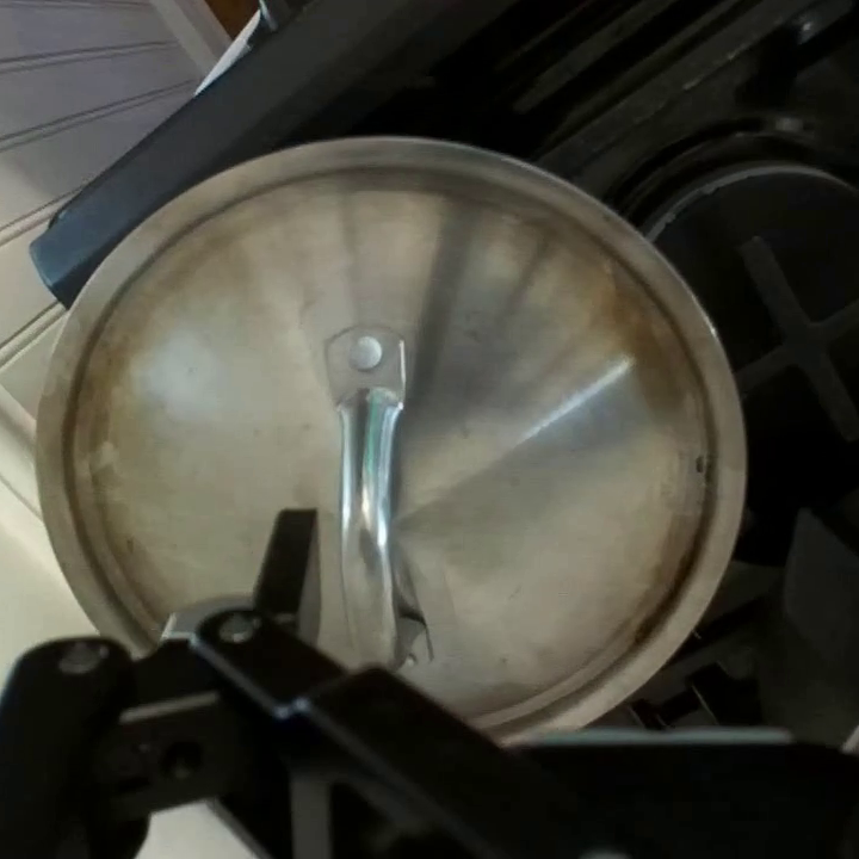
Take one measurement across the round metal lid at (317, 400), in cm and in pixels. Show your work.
Real span ≈ 18.6 cm
Edge pixels: (60, 339), (741, 502)
Apparent span = sqrt((741 - 60)^2 + (502 - 339)^2) = 700 px
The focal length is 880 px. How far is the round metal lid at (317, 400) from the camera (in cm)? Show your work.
Distance = focal length * real span / apparent span = 880 * 18.6 / 700 = 23.4 cm
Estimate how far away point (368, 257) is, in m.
0.215
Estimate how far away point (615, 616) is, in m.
0.258
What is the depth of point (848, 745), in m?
0.245
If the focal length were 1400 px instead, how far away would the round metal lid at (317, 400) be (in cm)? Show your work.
Distance = focal length * real span / apparent span = 1400 * 18.6 / 700 = 37.2 cm
